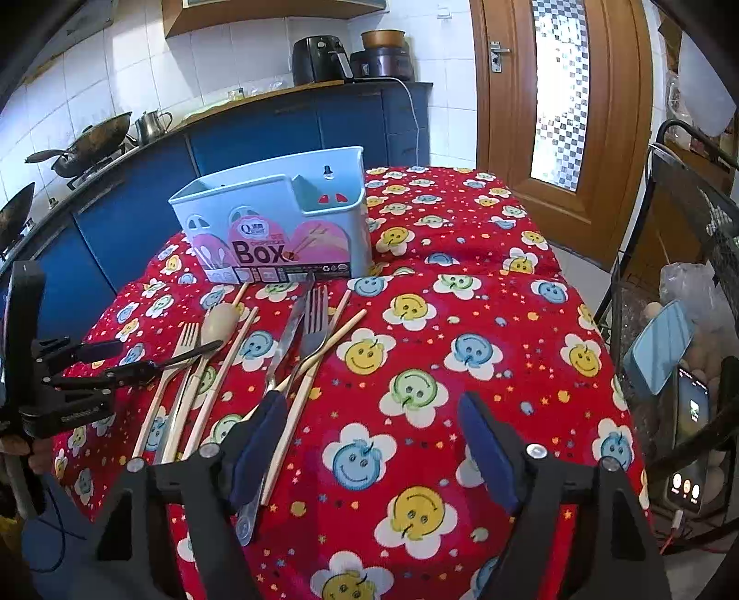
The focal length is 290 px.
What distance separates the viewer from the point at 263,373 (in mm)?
189

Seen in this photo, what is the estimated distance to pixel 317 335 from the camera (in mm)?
196

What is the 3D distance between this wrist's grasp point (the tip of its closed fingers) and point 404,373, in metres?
0.051

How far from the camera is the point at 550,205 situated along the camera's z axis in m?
1.138

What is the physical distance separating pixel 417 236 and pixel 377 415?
200 mm

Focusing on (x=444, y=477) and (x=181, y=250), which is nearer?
(x=444, y=477)

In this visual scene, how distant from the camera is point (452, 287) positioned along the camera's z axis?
225mm

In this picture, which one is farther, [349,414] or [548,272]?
[548,272]

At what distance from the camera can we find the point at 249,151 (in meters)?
0.700

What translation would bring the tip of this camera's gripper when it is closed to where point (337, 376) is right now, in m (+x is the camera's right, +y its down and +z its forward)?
(-0.023, 0.000, 0.052)

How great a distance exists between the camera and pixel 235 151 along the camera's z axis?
2.184 ft

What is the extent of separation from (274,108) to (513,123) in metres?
1.084

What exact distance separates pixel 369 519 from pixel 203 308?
0.796 feet

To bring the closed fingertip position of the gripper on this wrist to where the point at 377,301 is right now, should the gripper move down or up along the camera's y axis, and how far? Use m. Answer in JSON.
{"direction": "up", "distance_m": 0.052}

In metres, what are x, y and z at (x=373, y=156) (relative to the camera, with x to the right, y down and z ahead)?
(0.014, -0.732, 1.112)

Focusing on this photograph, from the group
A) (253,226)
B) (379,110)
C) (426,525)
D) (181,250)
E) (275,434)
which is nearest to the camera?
(275,434)

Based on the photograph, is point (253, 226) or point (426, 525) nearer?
point (426, 525)

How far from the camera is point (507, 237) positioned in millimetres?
279

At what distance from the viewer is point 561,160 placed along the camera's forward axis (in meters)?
0.962

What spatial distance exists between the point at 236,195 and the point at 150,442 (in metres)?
0.209

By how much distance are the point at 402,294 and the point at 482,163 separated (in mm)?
1426

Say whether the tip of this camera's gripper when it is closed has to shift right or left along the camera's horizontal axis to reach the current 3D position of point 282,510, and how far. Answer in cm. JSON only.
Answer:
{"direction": "left", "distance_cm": 4.8}

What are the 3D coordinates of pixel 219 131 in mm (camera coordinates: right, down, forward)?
(-430, -540, 587)

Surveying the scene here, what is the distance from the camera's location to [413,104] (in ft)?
3.650

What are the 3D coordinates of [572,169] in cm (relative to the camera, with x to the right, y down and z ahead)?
(96.8, -72.5, 94.8)

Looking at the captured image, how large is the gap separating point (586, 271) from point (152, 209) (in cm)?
177.3

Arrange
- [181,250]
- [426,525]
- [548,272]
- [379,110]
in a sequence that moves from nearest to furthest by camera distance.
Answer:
1. [426,525]
2. [548,272]
3. [181,250]
4. [379,110]
